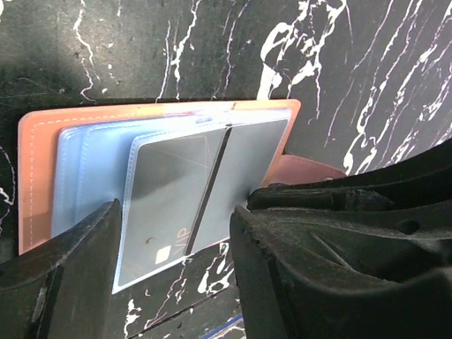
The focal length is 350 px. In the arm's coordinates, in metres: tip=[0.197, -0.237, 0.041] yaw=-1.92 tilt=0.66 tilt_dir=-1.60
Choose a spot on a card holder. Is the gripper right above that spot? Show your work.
Card holder: pixel (171, 163)
Where the gripper would land: (150, 187)
Gap right in the image ≈ 0.013 m
Gap up in the image ≈ 0.008 m
Image right, in the arm's axes = (cos(yaw), sin(yaw)) = (cos(-1.92), sin(-1.92)) = (-0.342, -0.940)
Image up, in the arm's axes = (-sin(yaw), cos(yaw)) = (0.940, -0.342)
Move = gap right × image right + gap up × image up = 0.013 × (-0.342, -0.940) + 0.008 × (0.940, -0.342) = (0.003, -0.015) m
New position = tip + move = (0.197, -0.237) + (0.003, -0.015) = (0.200, -0.252) m
Length of the move = √(0.003² + (-0.015)²) = 0.015 m
Lined up (within 0.02 m)? 0.015 < 0.02, so yes
